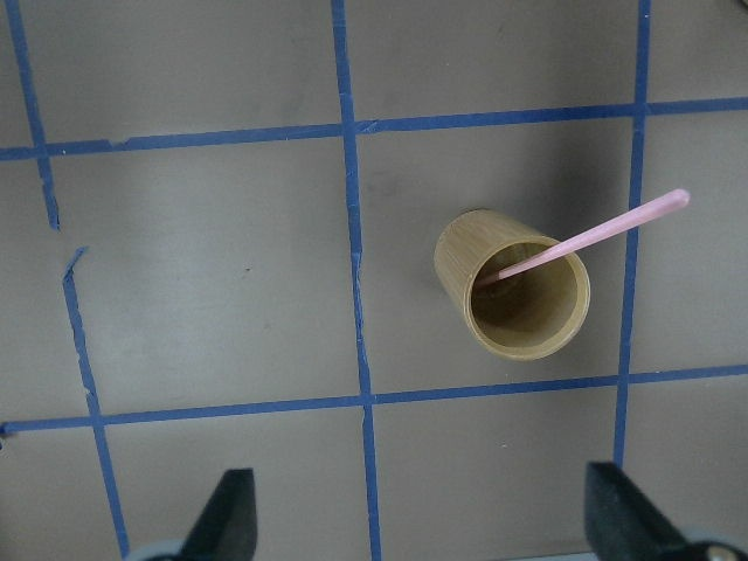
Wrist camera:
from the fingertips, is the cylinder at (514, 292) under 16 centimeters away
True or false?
False.
